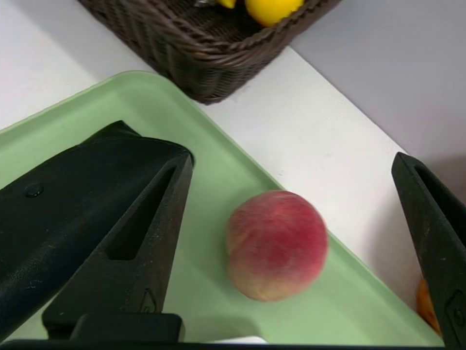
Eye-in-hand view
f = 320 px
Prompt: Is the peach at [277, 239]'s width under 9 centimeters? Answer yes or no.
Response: yes

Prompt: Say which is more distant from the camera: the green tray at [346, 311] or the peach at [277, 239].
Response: the green tray

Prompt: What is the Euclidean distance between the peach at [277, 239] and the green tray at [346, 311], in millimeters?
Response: approx. 115 millimeters

